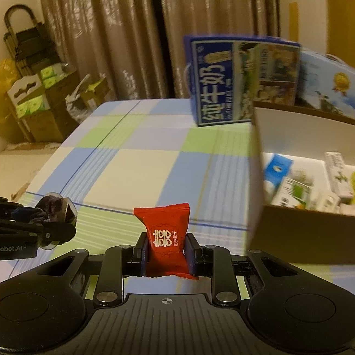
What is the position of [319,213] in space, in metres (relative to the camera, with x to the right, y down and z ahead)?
(0.137, 0.032, 0.160)

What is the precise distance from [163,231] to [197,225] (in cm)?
17.9

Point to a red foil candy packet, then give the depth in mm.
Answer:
(166,237), 131 mm

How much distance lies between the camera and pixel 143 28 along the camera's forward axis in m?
1.160

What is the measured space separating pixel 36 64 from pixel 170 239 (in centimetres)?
196.2

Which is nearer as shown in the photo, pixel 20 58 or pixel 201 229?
pixel 201 229

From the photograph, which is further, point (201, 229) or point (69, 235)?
point (201, 229)

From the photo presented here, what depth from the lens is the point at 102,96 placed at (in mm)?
1059

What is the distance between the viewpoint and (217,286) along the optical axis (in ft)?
0.207

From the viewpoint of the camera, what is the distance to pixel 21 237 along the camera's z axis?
109 millimetres

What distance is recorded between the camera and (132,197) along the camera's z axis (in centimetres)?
35.7

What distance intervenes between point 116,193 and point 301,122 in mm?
381

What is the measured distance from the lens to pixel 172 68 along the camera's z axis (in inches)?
54.02

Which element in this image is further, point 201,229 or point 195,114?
point 195,114

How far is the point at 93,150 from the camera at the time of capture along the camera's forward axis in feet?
1.579

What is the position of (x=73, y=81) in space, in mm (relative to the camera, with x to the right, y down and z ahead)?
(-688, -664, 1156)

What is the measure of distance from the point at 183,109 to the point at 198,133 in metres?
0.145

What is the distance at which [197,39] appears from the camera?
0.351 metres
